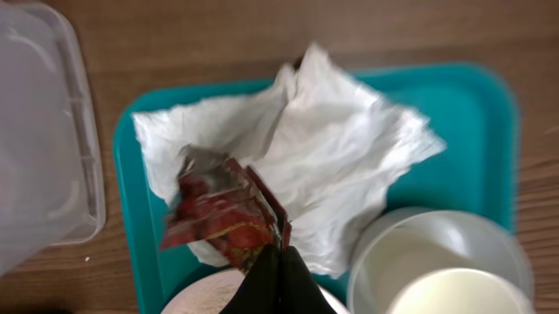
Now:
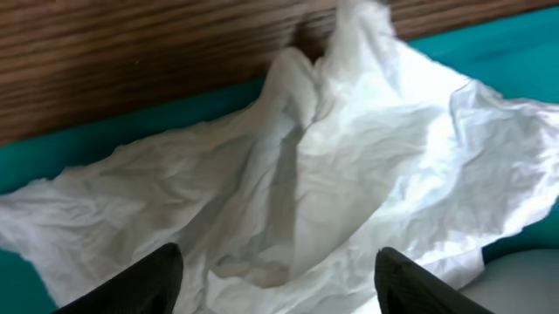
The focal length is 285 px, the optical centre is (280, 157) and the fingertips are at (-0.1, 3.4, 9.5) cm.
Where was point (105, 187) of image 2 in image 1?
[191, 118]
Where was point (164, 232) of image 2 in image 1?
[215, 147]
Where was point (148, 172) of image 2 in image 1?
[214, 114]
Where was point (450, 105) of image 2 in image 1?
[369, 110]
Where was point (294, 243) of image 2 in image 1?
[268, 151]
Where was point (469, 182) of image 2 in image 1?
[373, 149]
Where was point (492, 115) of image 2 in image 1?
[387, 116]
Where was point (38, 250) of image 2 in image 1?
[149, 148]
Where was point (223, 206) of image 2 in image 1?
[245, 139]
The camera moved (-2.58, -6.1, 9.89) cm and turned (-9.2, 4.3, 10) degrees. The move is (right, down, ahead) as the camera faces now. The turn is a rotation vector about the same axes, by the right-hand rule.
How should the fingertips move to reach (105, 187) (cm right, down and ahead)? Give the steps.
Match in image 1: (191, 118)
Lens distortion: small
With the camera's turn undone = (191, 118) rotated by (9.2, -4.3, -10) degrees = (154, 88)
Disparity in y = 88 - 187 = -99 px
Pixels from centre = 88 - 157 = -69 px
Depth = (focal length * move down - pixels from centre * move ahead) / disparity = (285 * (-6.1) - (-69) * 9.89) / (-99) = (-1738.5 - (-682.41)) / (-99) = -1056.09 / (-99) = 10.7 cm
Right of the camera = (x - centre x) * depth / focal length = (105 - 280) * 10.7 / 285 = -6.6 cm
Down from the camera = (y - centre y) * depth / focal length = (187 - 157) * 10.7 / 285 = 1.1 cm
From the fingertips = (right, down, depth) - fingertips = (-6.6, 1.1, 10.7) - (-0.1, 3.4, 9.5) = (-6.5, -2.3, 1.2) cm
Would closing now pinch that exact spot? no
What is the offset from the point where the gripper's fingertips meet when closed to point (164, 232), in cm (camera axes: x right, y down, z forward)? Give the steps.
Match in image 1: (215, 147)
Lens distortion: small
With the camera's turn undone = (215, 147) rotated by (9.2, -4.3, -10) degrees = (186, 114)
Disparity in y = 114 - 232 = -118 px
Pixels from centre = 114 - 157 = -43 px
Depth = (focal length * move down - pixels from centre * move ahead) / disparity = (285 * (-6.1) - (-43) * 9.89) / (-118) = (-1738.5 - (-425.27)) / (-118) = -1313.23 / (-118) = 11.1 cm
Right of the camera = (x - centre x) * depth / focal length = (164 - 280) * 11.1 / 285 = -4.5 cm
Down from the camera = (y - centre y) * depth / focal length = (232 - 157) * 11.1 / 285 = 2.9 cm
From the fingertips = (right, down, depth) - fingertips = (-4.5, 2.9, 11.1) - (-0.1, 3.4, 9.5) = (-4.4, -0.5, 1.6) cm
Would closing now pinch that exact spot? no
